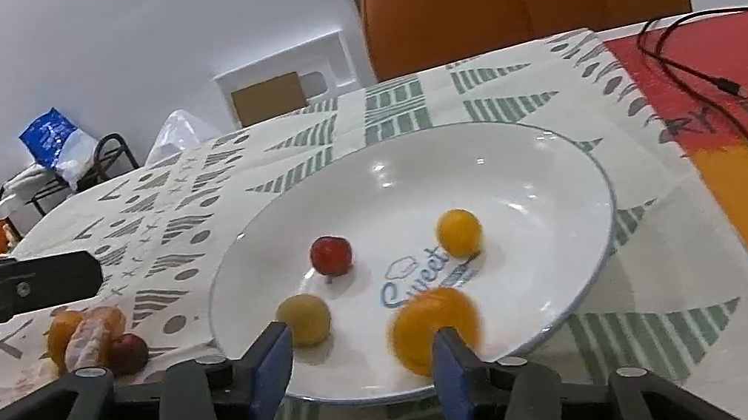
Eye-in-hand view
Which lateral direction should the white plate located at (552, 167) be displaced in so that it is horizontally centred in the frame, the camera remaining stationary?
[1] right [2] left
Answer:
[2]
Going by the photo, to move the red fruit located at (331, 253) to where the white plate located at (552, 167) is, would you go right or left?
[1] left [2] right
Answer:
[2]
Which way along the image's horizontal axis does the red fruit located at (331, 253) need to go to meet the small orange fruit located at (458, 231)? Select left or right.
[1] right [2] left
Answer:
[1]
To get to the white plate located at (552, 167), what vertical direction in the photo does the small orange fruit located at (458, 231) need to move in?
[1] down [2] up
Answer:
[2]
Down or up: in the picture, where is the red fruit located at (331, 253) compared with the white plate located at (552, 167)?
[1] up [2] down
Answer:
[2]
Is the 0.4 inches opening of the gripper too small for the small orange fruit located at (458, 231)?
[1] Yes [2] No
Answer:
[1]
